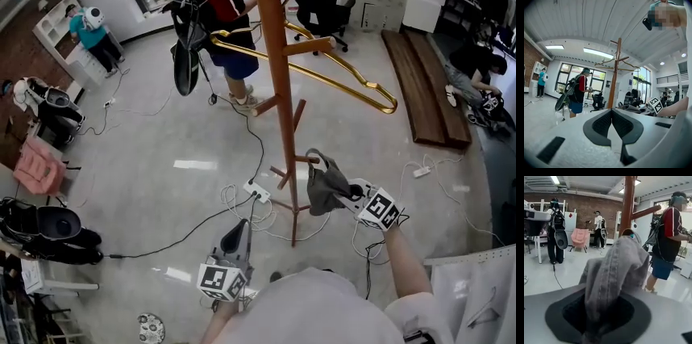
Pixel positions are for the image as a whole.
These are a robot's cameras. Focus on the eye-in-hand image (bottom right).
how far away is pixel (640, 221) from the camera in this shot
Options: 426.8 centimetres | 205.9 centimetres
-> 426.8 centimetres
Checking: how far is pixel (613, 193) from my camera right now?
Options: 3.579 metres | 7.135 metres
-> 3.579 metres
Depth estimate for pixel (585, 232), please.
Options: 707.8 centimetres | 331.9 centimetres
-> 331.9 centimetres
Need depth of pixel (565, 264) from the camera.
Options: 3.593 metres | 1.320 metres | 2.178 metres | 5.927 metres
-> 2.178 metres
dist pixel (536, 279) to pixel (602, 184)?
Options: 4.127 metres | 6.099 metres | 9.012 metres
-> 4.127 metres
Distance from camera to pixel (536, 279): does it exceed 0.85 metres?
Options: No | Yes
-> Yes
